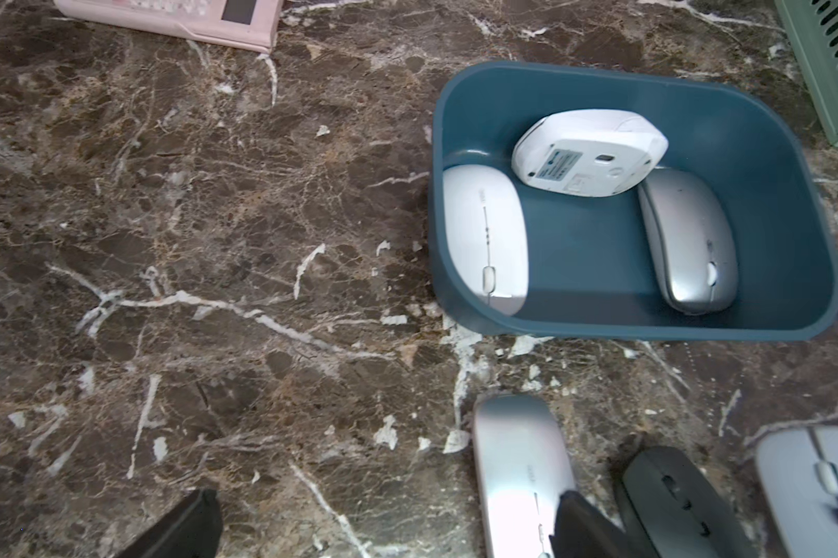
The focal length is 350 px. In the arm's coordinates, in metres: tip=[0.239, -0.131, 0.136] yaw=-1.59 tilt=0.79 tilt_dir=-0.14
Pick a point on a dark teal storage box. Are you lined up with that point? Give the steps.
Dark teal storage box: pixel (594, 295)
Spot straight below the gripper: (359, 465)
Gap right in the picture: about 0.169 m
Gap up in the picture: about 0.105 m
Picture right, in the arm's axes = (cos(yaw), sin(yaw)) = (cos(-1.59), sin(-1.59)) = (-0.019, -1.000)
Picture up, in the arm's axes = (-sin(yaw), cos(yaw)) = (1.000, -0.019)
Move = gap right * picture right + gap up * picture up = 0.169 * (-0.019, -1.000) + 0.105 * (1.000, -0.019) = (0.102, -0.171) m
New position = tip + move = (0.239, -0.131) + (0.102, -0.171) = (0.341, -0.302) m
Length of the move = sqrt(0.102^2 + (-0.171)^2) = 0.199 m
Lined up (within 0.02 m)? 0.199 >= 0.02, so no
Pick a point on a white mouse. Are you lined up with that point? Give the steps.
White mouse: pixel (483, 213)
Spot straight below the gripper: (359, 465)
Gap right in the picture: about 0.076 m
Gap up in the picture: about 0.143 m
Picture right, in the arm's axes = (cos(yaw), sin(yaw)) = (cos(-1.59), sin(-1.59)) = (-0.019, -1.000)
Picture up, in the arm's axes = (-sin(yaw), cos(yaw)) = (1.000, -0.019)
Move = gap right * picture right + gap up * picture up = 0.076 * (-0.019, -1.000) + 0.143 * (1.000, -0.019) = (0.142, -0.079) m
New position = tip + move = (0.239, -0.131) + (0.142, -0.079) = (0.381, -0.210) m
Length of the move = sqrt(0.142^2 + (-0.079)^2) = 0.162 m
Lined up (within 0.02 m)? 0.162 >= 0.02, so no
